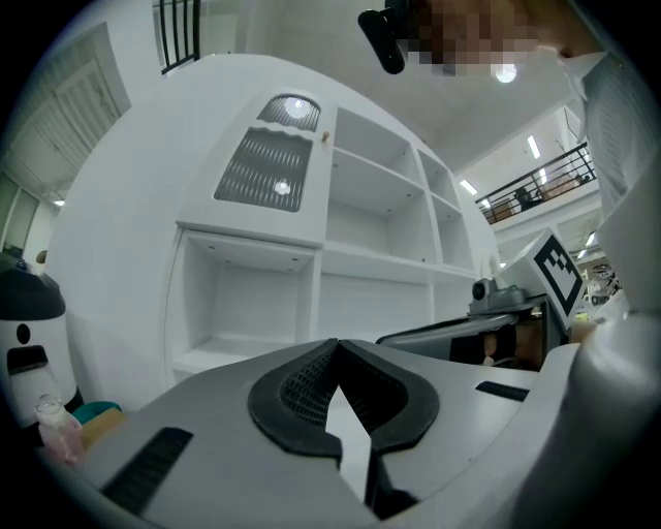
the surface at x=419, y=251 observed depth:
53.1 centimetres
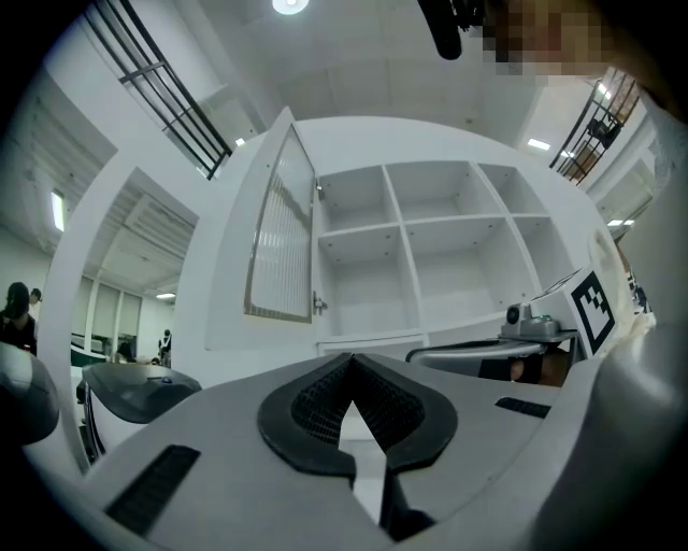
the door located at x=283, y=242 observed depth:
30.8 centimetres
